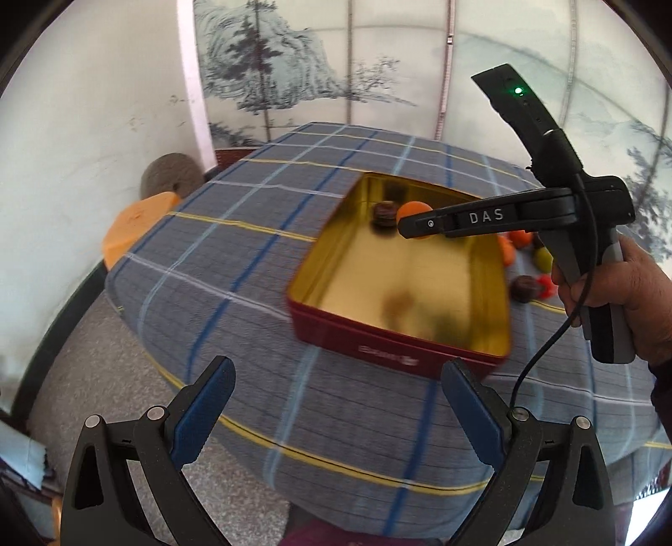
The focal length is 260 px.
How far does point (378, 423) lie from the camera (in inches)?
6.69

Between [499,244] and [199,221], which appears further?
[199,221]

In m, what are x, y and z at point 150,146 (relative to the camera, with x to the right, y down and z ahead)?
(-1.122, -0.828, 1.080)

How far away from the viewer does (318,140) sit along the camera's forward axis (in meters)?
0.575

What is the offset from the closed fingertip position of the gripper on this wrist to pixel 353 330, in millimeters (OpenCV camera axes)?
(11, -3, 44)

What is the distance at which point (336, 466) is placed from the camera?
0.155 meters

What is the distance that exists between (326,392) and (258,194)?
32.3 centimetres

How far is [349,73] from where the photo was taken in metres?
0.917

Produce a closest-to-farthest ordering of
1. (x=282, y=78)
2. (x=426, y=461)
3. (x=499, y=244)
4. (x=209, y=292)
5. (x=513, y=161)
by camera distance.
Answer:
(x=426, y=461)
(x=499, y=244)
(x=209, y=292)
(x=513, y=161)
(x=282, y=78)

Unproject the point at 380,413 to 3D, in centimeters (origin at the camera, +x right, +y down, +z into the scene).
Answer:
(3.2, 9.7, 17.4)

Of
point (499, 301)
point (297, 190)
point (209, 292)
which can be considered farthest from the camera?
point (297, 190)

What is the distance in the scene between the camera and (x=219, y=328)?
8.74 inches

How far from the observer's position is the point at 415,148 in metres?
0.551

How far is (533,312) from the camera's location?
0.228 meters

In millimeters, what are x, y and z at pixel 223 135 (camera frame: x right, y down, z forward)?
(-754, -987, 1382)

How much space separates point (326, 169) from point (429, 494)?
0.489 metres

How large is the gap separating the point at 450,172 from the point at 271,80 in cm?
118.5

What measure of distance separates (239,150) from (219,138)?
18.7 centimetres

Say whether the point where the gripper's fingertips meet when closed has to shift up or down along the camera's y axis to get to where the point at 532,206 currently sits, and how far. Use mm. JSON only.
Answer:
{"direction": "up", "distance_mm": 74}

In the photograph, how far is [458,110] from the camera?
0.739 meters

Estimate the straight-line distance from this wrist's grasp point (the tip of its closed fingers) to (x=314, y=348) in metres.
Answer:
0.084

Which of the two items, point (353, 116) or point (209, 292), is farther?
point (353, 116)

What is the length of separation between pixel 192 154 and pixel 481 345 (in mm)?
1907

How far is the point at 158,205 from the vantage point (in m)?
0.710

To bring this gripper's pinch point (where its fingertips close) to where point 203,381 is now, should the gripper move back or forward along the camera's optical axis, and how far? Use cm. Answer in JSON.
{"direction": "back", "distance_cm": 4.8}

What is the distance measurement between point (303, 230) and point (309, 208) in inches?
2.08

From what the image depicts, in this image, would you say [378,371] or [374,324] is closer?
[378,371]
